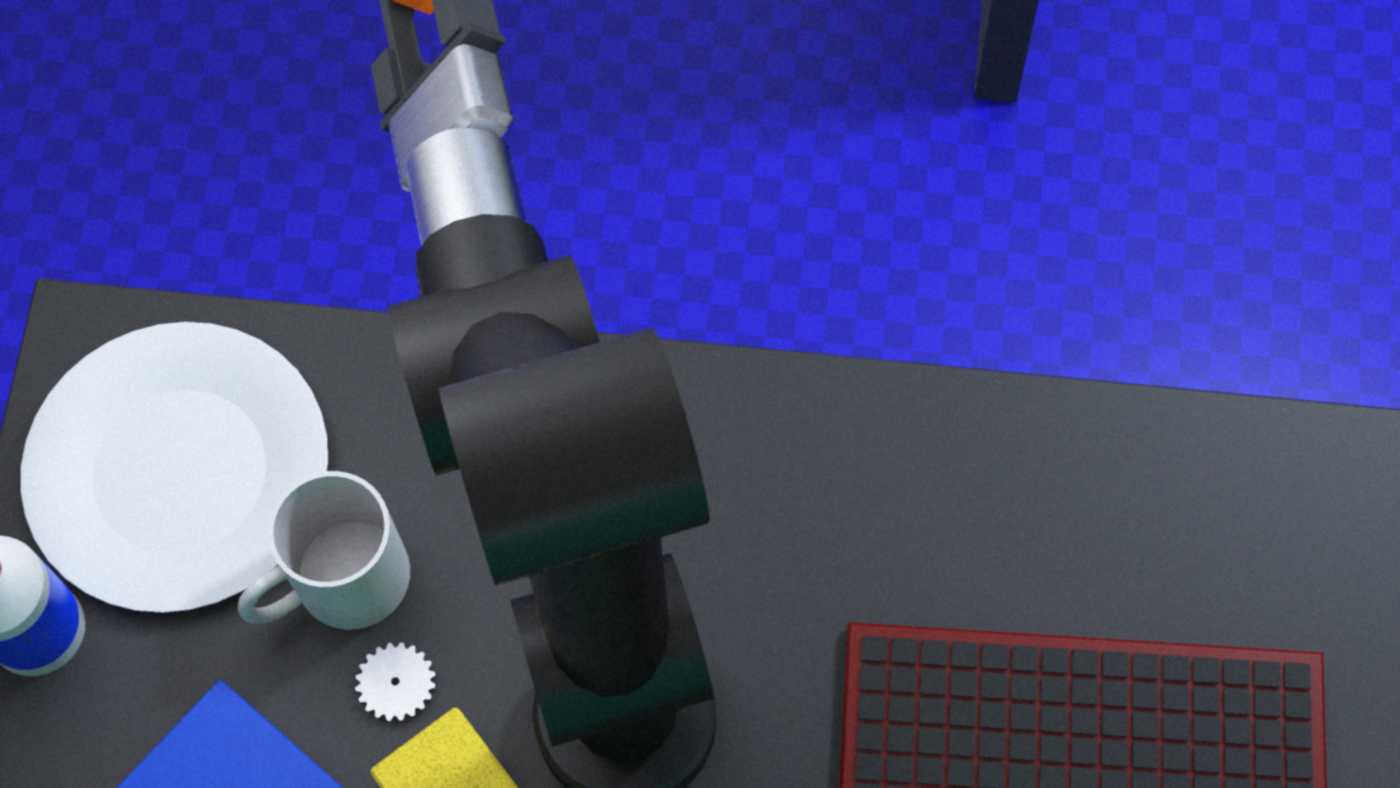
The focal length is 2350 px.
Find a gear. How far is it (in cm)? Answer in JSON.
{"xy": [391, 671], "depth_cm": 149.8}
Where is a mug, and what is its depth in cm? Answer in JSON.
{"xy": [331, 548], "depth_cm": 153.3}
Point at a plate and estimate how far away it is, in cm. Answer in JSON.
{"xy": [169, 464], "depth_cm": 155.6}
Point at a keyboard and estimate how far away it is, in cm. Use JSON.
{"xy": [1076, 712], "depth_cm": 147.0}
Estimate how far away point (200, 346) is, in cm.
157.6
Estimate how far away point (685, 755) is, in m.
1.447
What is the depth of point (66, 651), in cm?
150.1
